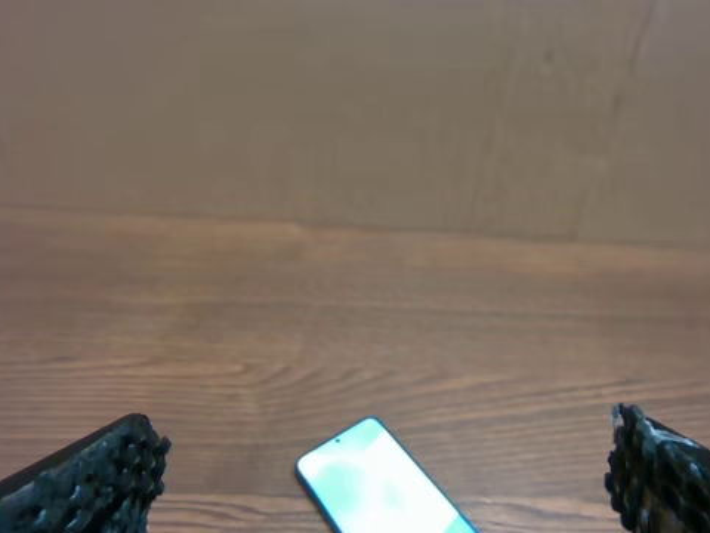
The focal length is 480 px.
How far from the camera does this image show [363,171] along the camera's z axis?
0.61 m

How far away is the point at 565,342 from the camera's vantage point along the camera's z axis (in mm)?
478

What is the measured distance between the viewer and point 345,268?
0.57m

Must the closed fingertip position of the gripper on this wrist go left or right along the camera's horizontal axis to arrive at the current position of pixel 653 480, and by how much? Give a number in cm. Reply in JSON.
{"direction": "right", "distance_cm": 4.5}

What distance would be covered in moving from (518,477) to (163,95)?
20.98 inches

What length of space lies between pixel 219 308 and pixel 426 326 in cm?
21.2

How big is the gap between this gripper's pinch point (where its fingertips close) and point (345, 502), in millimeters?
266

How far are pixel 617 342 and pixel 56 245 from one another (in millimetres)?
632

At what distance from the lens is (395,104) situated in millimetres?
558

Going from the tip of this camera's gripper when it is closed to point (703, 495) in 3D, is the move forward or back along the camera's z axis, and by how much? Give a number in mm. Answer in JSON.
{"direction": "back", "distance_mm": 30}

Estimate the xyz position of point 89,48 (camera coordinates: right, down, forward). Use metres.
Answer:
(-0.284, -0.235, 0.536)

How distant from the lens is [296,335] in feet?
1.55

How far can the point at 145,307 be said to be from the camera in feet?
1.63

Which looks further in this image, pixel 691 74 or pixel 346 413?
pixel 691 74

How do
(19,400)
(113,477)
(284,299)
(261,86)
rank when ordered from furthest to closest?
1. (261,86)
2. (284,299)
3. (19,400)
4. (113,477)

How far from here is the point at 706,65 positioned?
1.709ft

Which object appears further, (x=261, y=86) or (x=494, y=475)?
(x=261, y=86)

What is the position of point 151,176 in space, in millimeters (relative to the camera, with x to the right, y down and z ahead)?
(-252, -112, 618)

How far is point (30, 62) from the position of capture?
548 mm

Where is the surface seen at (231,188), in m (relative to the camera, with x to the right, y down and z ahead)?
(-0.155, -0.099, 0.624)

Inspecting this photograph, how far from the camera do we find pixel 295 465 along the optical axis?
0.35m

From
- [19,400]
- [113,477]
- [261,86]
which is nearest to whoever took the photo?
[113,477]

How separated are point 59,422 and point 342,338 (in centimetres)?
23.7

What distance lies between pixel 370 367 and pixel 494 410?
0.380 ft

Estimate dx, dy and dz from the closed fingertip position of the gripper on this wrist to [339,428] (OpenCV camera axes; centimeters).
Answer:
(-1.8, 9.6, 29.2)

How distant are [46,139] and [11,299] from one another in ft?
0.69

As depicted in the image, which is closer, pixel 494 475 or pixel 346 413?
pixel 494 475
